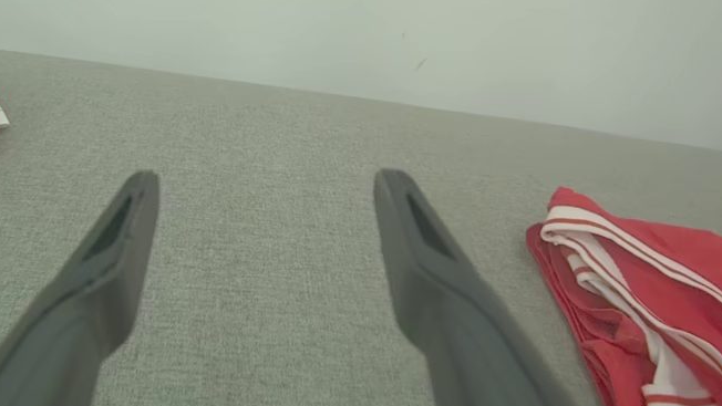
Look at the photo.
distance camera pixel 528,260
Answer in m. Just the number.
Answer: 0.342
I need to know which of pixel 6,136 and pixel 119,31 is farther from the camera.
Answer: pixel 119,31
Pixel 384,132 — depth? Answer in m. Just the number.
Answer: 0.453
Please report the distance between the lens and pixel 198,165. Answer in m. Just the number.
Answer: 0.332
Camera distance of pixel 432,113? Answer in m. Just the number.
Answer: 0.529
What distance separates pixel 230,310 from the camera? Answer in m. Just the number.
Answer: 0.248
